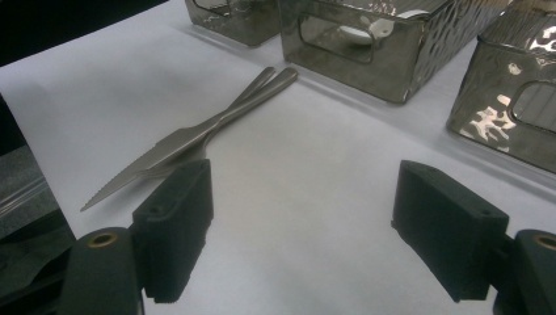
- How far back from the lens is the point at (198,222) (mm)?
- Somewhere near 86 millimeters.
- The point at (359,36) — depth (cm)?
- Roughly 25.7 centimeters.
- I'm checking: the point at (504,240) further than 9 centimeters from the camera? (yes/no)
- No
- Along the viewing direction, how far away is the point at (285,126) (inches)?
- About 10.2 inches.
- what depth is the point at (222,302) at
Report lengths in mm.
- 165 millimeters from the camera.
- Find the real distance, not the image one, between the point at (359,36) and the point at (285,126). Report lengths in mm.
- 106 millimeters or so.
